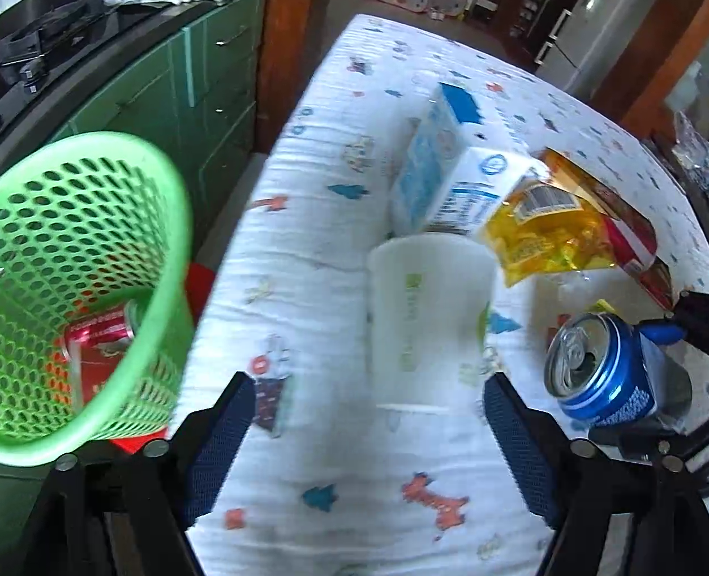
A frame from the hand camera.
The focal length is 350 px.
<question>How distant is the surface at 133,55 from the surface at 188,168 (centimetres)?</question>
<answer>approx. 40.2 cm</answer>
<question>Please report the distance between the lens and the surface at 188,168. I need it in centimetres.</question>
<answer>approx. 78.0 cm</answer>
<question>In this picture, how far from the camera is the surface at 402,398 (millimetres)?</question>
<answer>approx. 151 mm</answer>
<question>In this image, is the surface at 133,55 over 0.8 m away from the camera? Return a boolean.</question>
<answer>false</answer>
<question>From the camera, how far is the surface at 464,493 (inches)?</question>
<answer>approx. 6.7 in</answer>
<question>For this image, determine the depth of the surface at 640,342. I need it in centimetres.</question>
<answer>approx. 15.1 cm</answer>
